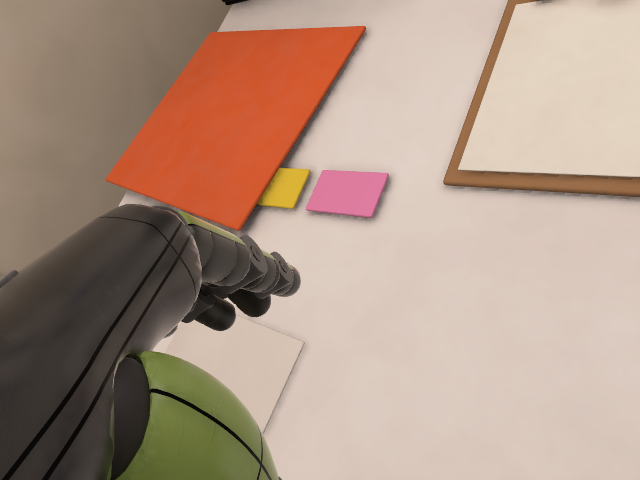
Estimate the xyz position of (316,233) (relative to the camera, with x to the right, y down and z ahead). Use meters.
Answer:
(-0.004, -0.008, 0.630)

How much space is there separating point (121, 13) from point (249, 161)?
121.6 centimetres

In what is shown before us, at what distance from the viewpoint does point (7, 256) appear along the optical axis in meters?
1.48

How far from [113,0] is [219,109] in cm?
105.3

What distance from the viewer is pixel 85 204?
1.64 meters

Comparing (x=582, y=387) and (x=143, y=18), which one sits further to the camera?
(x=143, y=18)

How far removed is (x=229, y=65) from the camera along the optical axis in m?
0.92

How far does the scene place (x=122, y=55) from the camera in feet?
5.48

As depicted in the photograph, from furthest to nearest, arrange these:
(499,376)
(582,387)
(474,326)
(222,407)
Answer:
(474,326) → (499,376) → (582,387) → (222,407)

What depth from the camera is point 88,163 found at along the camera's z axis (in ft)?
5.34

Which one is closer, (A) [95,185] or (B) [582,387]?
(B) [582,387]

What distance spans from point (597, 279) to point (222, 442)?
421 millimetres

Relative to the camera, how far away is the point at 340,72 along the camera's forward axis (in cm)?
75.5

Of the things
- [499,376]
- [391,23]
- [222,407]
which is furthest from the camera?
[391,23]

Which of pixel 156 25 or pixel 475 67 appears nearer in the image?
pixel 475 67

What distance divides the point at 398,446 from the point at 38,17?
155.6 centimetres

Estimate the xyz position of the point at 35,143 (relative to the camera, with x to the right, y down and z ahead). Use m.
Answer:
(-0.823, -0.279, 1.500)

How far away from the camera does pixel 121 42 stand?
1.66 metres

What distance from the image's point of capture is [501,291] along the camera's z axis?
47.4 cm

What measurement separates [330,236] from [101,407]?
0.54 meters

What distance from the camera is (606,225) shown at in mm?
453

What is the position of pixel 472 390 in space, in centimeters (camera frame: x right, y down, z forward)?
(13.1, 13.0, 44.7)

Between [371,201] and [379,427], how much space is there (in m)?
0.25
